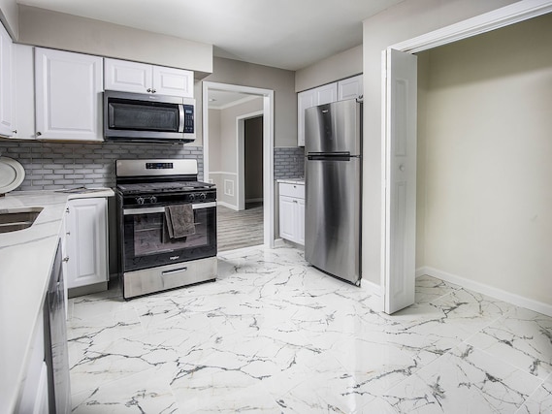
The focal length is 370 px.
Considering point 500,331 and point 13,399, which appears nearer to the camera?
point 13,399

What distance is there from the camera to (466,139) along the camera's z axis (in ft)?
10.8

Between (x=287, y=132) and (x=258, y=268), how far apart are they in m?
1.93

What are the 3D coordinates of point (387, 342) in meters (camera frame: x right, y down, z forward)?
(0.72, 0.88, 2.38)

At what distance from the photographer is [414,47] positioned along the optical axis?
270cm

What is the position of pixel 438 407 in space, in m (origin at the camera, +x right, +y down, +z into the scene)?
(0.78, 0.97, 1.76)

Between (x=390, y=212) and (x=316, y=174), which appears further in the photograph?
(x=316, y=174)

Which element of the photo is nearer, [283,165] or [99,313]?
[99,313]

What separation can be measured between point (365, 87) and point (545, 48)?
132 cm

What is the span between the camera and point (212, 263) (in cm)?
355

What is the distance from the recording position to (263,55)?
4.26 metres

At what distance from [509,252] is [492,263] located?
0.60 ft

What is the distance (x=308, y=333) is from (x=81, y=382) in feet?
4.50

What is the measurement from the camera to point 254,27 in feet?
11.1

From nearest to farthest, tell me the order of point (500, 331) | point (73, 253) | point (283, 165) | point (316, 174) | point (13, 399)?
point (13, 399), point (500, 331), point (73, 253), point (316, 174), point (283, 165)

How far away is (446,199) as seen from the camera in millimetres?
3500

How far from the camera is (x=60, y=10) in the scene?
9.92ft

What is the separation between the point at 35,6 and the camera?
9.68ft

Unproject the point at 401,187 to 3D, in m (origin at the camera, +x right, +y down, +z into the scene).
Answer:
(0.95, -0.15, 2.78)

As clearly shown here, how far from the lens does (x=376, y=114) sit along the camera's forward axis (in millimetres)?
3073

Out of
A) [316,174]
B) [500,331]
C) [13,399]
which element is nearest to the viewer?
[13,399]

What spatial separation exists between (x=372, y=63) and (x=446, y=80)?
0.83 m

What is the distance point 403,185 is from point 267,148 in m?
2.40
